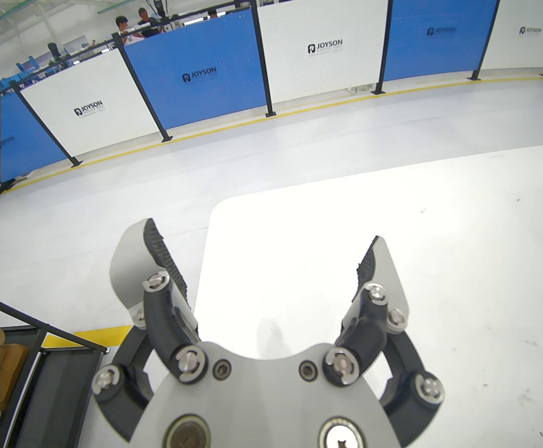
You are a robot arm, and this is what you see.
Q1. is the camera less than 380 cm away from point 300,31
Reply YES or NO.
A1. YES

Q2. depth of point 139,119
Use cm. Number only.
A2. 241.9

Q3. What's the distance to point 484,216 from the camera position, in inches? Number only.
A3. 12.1

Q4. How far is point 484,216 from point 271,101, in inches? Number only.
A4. 102.8

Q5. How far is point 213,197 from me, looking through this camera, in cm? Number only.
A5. 163.2

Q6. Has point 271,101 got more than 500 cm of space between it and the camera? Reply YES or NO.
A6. NO

